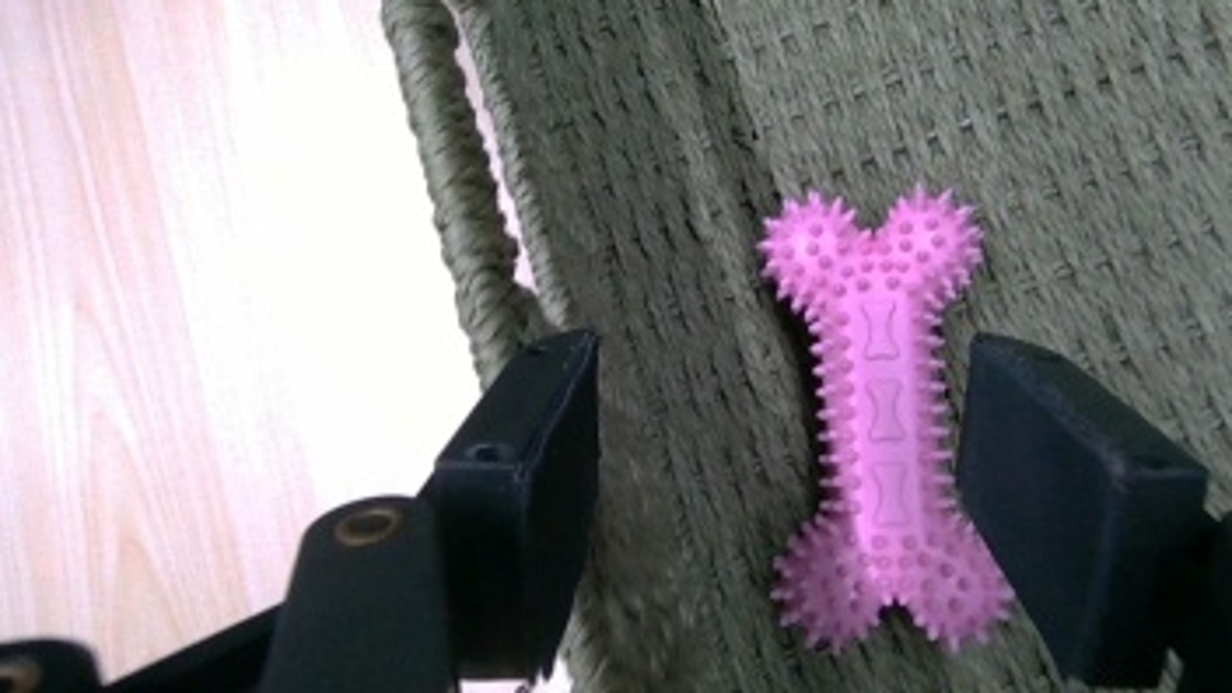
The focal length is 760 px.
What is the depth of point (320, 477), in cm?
24.1
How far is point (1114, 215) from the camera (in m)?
0.215
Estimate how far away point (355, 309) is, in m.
0.247
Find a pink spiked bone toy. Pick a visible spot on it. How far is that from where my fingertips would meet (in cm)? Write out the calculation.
Where the fingertips would meet: at (766, 373), depth ≈ 11.2 cm
Pink spiked bone toy: at (890, 547), depth ≈ 18.4 cm
Forward = object depth - fingertip depth = 18.4 - 11.2 = 7.2 cm
Right of the fingertips ≈ 3.6 cm
Down from the fingertips ≈ 4.7 cm
Total distance = √(forward² + right² + down²) = √(7.2² + 3.6² + 4.7²) = 9.3 cm
